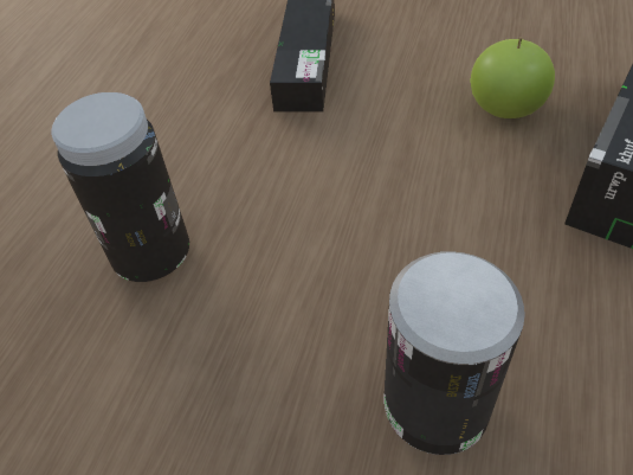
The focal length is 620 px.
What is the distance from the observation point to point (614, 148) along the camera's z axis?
0.444 metres

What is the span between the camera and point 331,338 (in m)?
0.444

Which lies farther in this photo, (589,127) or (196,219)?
(589,127)

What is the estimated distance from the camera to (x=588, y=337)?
43.5 centimetres

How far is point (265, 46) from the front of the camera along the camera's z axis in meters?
0.677

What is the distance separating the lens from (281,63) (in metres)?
0.594

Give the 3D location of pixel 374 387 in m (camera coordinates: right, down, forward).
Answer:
(0.038, 0.099, 0.419)

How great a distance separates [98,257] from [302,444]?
0.744 ft

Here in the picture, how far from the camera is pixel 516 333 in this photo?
305 mm

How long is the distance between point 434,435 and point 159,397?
0.183m

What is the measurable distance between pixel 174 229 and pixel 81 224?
0.116 meters

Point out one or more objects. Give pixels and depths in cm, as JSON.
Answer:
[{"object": "can", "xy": [449, 348], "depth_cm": 29.8}, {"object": "jar", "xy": [122, 184], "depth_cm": 39.7}, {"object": "box", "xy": [303, 50], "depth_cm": 60.6}]

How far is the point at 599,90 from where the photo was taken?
59.7cm

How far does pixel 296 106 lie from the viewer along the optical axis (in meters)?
0.596

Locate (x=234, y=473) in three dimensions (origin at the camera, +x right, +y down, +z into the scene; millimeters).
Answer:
(-50, 144, 389)

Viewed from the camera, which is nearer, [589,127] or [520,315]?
[520,315]

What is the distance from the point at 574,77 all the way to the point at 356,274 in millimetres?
318
